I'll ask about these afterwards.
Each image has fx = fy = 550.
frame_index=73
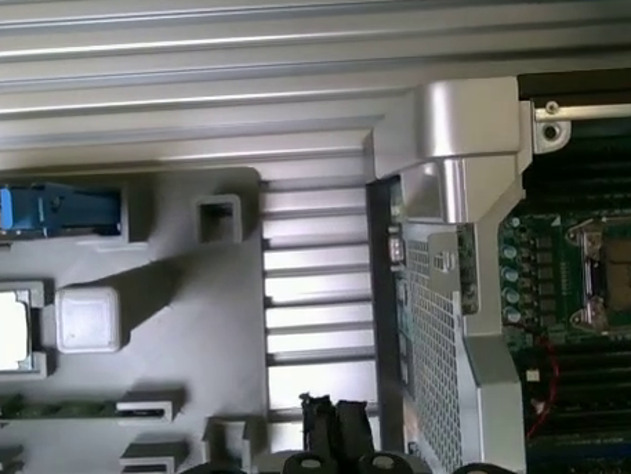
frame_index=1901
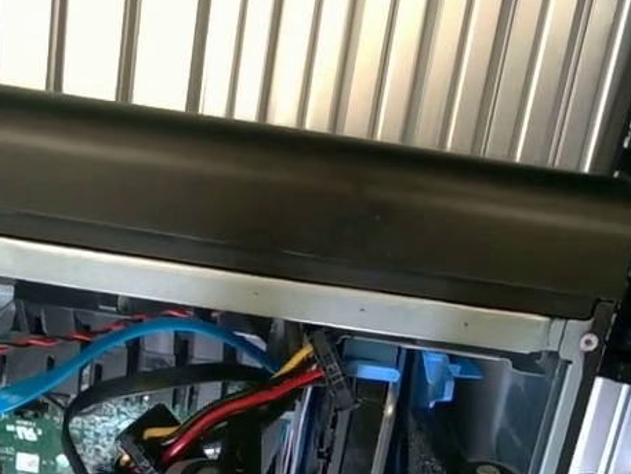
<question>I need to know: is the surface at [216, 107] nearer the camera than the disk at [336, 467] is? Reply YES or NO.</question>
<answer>NO</answer>
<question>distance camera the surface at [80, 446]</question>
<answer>31.8 centimetres</answer>
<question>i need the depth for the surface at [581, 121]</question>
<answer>30.7 centimetres</answer>
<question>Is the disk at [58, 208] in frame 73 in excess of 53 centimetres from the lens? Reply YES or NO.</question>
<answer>NO</answer>
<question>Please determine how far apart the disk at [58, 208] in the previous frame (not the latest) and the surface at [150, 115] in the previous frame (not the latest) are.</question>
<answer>14.6 centimetres</answer>
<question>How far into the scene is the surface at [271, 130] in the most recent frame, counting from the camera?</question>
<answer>14.3 centimetres</answer>
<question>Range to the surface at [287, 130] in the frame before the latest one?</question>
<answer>37.1 centimetres</answer>
